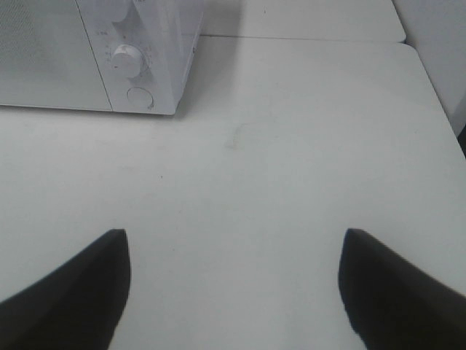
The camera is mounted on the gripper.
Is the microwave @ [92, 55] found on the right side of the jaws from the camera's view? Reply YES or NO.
NO.
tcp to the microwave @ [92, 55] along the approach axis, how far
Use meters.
0.381 m.
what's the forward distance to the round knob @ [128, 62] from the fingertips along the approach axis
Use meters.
0.359 m.
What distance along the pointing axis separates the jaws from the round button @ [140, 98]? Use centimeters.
40.7 cm.
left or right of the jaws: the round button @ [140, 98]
Left.
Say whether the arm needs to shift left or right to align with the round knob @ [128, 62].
Left.
